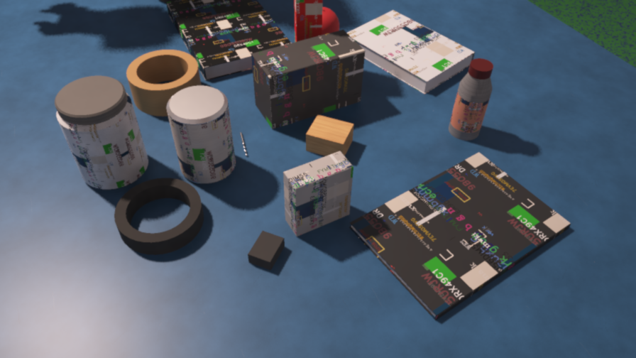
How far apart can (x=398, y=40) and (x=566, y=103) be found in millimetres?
287

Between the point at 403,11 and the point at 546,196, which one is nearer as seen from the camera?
the point at 546,196

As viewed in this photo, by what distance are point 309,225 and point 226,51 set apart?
0.379m

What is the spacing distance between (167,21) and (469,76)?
571 millimetres

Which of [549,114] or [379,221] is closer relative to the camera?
[379,221]

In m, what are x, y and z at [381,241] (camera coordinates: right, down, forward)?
(0.075, 0.074, 0.644)

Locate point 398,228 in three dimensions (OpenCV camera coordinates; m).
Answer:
(0.098, 0.060, 0.658)

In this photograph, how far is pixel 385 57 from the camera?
88.9cm

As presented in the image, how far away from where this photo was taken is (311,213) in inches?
25.26

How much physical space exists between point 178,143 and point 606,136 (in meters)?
0.609

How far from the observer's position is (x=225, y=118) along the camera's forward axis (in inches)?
26.12

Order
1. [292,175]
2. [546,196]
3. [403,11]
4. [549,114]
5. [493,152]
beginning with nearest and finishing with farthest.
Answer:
[292,175]
[546,196]
[493,152]
[549,114]
[403,11]

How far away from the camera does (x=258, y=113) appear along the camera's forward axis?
2.691 ft

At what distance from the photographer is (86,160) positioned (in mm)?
664

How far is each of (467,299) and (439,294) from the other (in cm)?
3.4

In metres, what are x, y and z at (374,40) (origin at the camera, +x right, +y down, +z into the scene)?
(0.096, -0.234, 0.920)

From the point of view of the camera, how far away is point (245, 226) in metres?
0.669

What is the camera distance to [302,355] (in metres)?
0.554

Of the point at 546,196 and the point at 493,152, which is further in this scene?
the point at 493,152

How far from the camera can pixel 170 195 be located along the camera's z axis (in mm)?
695

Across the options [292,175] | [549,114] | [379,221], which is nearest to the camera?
[292,175]

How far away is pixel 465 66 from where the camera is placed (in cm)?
91.2

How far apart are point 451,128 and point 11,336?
60.8cm
